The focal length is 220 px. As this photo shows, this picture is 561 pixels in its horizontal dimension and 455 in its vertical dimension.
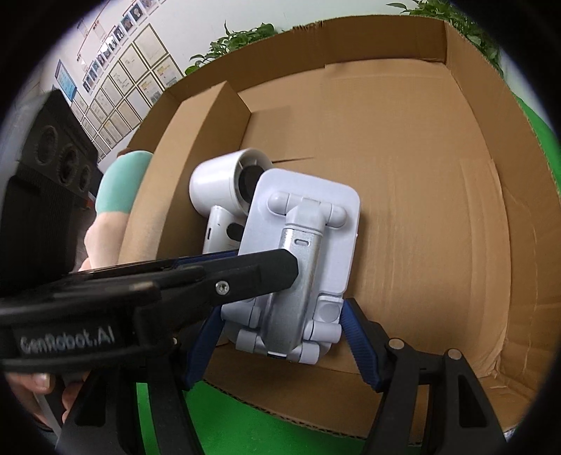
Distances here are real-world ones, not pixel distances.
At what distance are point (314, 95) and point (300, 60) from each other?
0.079 meters

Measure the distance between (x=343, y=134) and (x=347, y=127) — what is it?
1.0 centimetres

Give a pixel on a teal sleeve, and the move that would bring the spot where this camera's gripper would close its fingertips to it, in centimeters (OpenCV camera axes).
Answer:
(119, 186), offset (-18.5, -10.0, 5.6)

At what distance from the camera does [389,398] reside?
0.046 m

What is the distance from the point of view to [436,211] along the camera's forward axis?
12.4 centimetres

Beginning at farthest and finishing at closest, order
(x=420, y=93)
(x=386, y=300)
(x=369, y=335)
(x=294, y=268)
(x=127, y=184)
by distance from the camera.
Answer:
1. (x=127, y=184)
2. (x=420, y=93)
3. (x=386, y=300)
4. (x=294, y=268)
5. (x=369, y=335)

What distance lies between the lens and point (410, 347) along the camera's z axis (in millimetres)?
66

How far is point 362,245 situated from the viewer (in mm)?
144

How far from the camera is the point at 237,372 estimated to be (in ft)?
0.364

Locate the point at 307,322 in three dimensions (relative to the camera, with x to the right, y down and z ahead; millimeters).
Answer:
(13, 43, 107)

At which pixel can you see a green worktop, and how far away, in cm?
[238,417], 12.7 cm

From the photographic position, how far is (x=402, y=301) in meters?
0.121

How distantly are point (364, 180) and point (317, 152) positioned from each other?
0.055 m

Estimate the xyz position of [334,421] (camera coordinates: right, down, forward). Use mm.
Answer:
(22, 77, 66)

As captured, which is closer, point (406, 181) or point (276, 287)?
point (276, 287)

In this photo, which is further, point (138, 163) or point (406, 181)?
point (138, 163)

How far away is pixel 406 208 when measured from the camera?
0.445ft

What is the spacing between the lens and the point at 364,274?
0.452 ft

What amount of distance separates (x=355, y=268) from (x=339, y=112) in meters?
0.158
